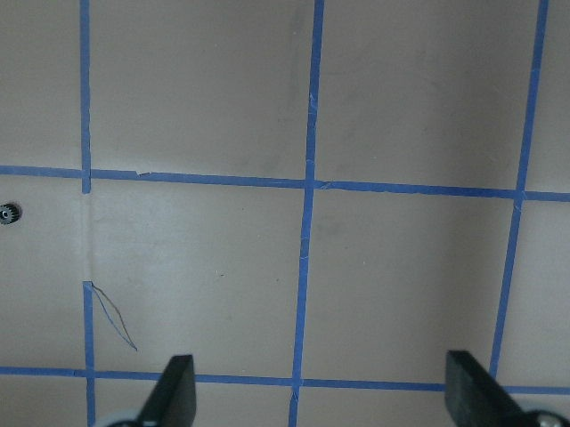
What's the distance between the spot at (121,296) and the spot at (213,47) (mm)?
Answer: approx. 297 mm
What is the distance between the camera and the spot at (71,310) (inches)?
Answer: approx. 18.9 in
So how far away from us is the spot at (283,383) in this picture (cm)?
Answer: approx. 50.1 cm
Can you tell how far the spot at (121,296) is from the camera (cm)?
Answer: approx. 48.0 cm
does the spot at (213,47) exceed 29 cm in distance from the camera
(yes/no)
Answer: yes
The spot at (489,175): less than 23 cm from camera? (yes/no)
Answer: no
